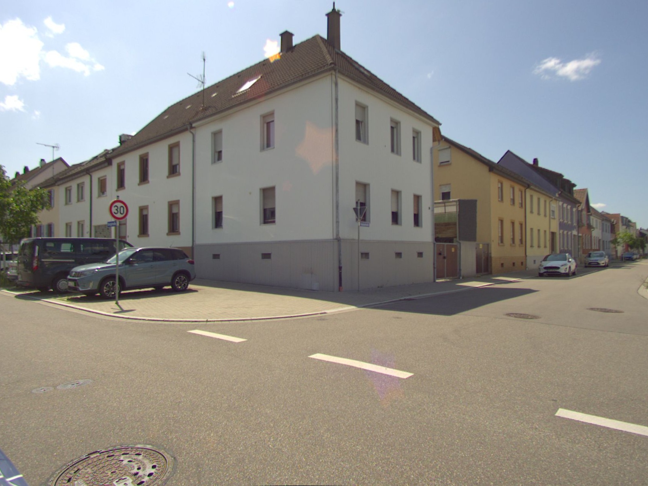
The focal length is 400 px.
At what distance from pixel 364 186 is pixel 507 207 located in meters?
18.1

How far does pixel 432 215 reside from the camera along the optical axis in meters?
20.5

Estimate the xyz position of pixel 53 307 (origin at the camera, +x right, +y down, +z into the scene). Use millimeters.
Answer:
(-7771, 1792, 11191)

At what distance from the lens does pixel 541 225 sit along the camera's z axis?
125 feet

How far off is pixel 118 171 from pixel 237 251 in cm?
1353

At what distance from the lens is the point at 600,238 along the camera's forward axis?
6845 centimetres

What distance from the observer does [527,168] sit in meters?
45.7

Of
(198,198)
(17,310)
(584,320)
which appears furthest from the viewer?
(198,198)

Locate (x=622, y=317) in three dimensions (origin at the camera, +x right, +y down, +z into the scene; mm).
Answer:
(7128, 1733, 10089)

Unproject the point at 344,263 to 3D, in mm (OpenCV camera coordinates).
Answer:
(731, 739, 14694)

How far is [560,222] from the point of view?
4483 centimetres

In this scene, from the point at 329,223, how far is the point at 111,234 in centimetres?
1835

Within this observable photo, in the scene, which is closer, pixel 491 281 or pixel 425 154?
pixel 425 154

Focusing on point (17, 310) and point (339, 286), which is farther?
point (339, 286)

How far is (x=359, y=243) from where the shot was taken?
14.8 meters

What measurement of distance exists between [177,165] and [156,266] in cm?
948

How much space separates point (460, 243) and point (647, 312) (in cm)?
1223

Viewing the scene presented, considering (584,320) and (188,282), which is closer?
(584,320)

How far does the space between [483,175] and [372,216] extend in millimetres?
14929

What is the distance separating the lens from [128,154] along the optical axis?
24.7m

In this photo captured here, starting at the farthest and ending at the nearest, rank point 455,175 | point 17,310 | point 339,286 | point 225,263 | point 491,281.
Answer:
point 455,175 → point 491,281 → point 225,263 → point 339,286 → point 17,310

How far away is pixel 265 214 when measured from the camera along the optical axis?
1702cm

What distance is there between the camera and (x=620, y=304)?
12.6 meters
